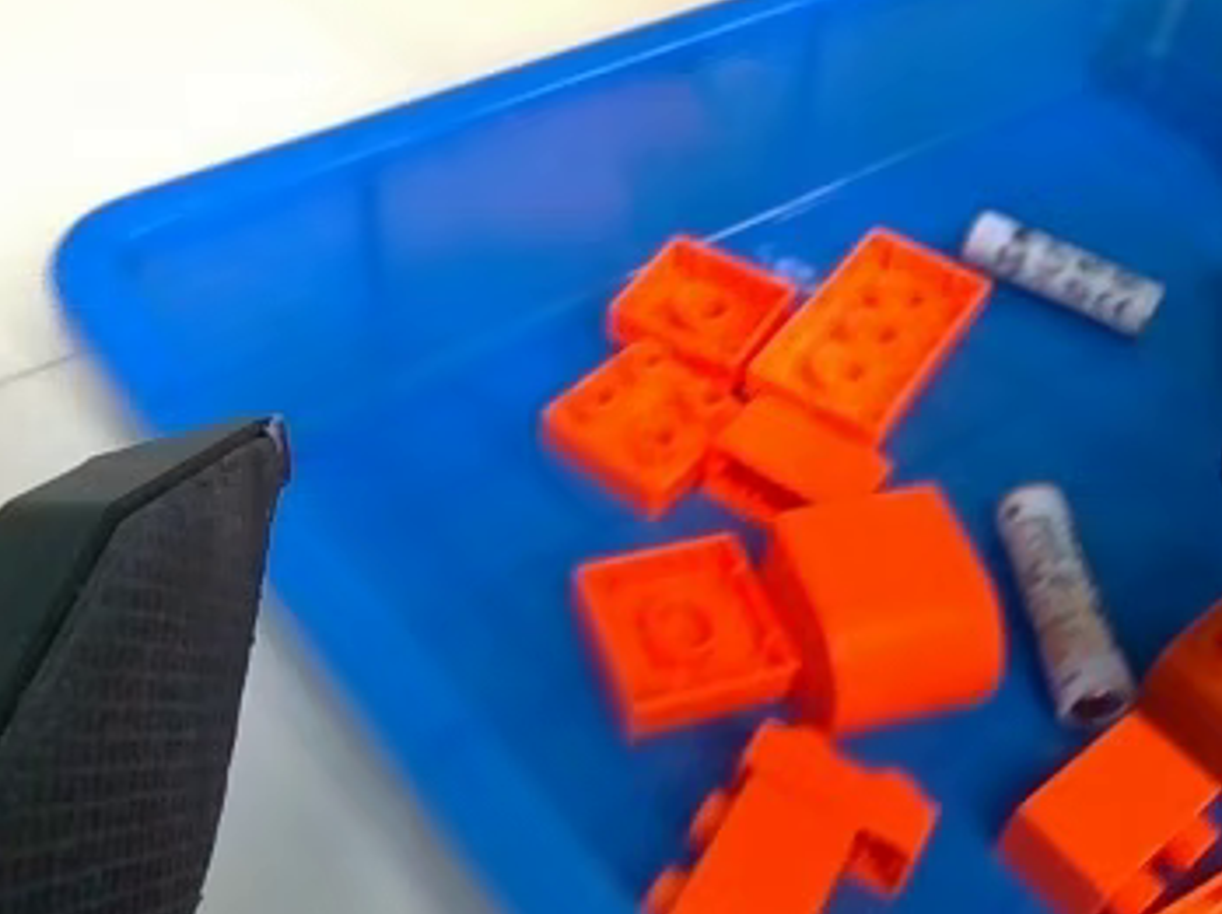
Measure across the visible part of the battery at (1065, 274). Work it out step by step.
Real span ≈ 4.6 cm
Endpoints: (968, 231), (1153, 314)
Span in the image = √((1153 - 968)² + (314 - 231)²) = 203 px
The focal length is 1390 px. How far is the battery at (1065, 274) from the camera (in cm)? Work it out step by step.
Distance from the camera = focal length × real span / span in the image = 1390 × 4.6 / 203 = 31.5 cm
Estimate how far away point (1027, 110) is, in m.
0.387
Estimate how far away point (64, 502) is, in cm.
7.8
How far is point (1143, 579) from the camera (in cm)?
26.8
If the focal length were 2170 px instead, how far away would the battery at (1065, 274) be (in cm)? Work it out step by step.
Distance from the camera = focal length × real span / span in the image = 2170 × 4.6 / 203 = 49.2 cm
